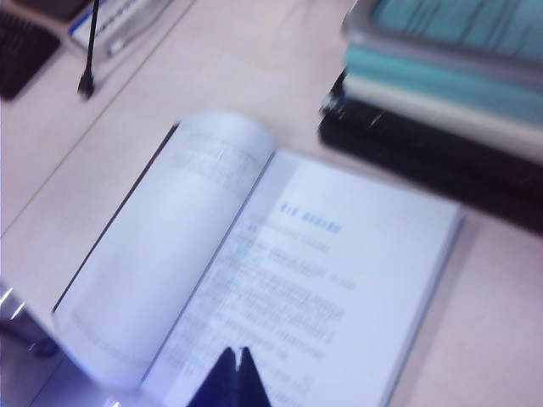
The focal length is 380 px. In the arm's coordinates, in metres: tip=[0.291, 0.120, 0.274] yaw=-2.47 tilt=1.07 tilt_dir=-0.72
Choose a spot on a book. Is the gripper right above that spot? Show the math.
Book: at (297, 271)
Going straight down, the gripper lands at: (360, 394)
Offset right in the picture: about -0.046 m
Offset up in the picture: about 0.095 m
Picture right, in the arm's axes = (cos(yaw), sin(yaw)) = (cos(-2.47), sin(-2.47)) = (-0.783, -0.622)
Picture up, in the arm's axes = (-sin(yaw), cos(yaw)) = (0.622, -0.783)
Move = offset right * picture right + offset up * picture up = -0.046 * (-0.783, -0.622) + 0.095 * (0.622, -0.783) = (0.095, -0.046) m
Goal = tip + move = (0.291, 0.120) + (0.095, -0.046) = (0.386, 0.074) m
Length of the move = sqrt(0.095^2 + (-0.046)^2) = 0.106 m
Lined up (within 0.02 m)? 0.106 >= 0.02, so no
